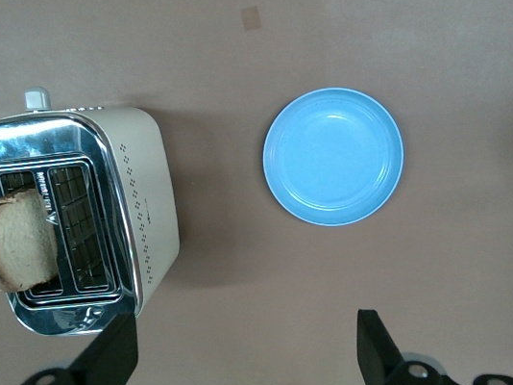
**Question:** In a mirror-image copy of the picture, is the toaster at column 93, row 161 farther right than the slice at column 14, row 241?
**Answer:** no

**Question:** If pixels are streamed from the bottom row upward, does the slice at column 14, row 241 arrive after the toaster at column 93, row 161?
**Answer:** no

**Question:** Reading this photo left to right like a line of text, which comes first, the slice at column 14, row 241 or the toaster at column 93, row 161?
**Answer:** the slice

